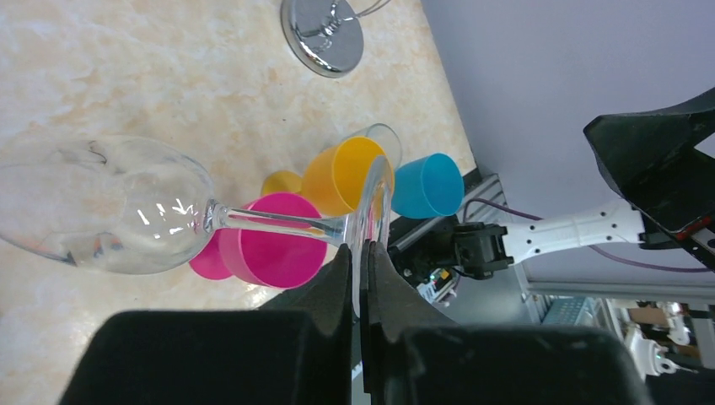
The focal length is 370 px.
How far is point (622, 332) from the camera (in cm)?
124.7
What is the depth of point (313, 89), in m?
0.56
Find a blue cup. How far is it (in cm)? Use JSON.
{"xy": [440, 181], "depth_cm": 49.5}
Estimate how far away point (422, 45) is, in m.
0.76
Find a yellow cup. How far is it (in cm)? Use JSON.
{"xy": [326, 194], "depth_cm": 36.6}
